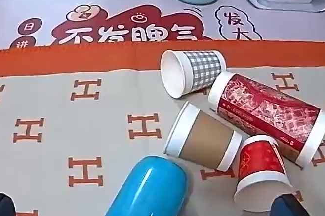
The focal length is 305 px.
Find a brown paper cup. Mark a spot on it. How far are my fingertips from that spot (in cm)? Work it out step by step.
Where the fingertips would meet: pixel (138, 190), depth ≈ 13.1 cm
Brown paper cup: pixel (203, 137), depth ≈ 37.2 cm
Forward = object depth - fingertip depth = 37.2 - 13.1 = 24.1 cm
Right of the fingertips ≈ 8.0 cm
Down from the fingertips ≈ -0.3 cm
Total distance = sqrt(forward^2 + right^2 + down^2) = sqrt(24.1^2 + 8.0^2 + (-0.3)^2) = 25.4 cm
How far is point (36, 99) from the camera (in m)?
0.492
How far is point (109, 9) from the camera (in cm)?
67.2
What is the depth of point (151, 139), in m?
0.439
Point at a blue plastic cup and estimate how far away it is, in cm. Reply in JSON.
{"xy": [144, 206], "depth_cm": 31.4}
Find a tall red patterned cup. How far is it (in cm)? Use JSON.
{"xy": [269, 112], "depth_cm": 38.1}
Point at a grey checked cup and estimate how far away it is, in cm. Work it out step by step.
Pixel: (199, 70)
Edges: (192, 92), (193, 51)
Span in pixels = sqrt((193 - 192)^2 + (92 - 51)^2) = 41 px
Physical span ≈ 6.4 cm
Distance = focal length * physical span / span in pixels = 305 * 6.4 / 41 = 47.6 cm
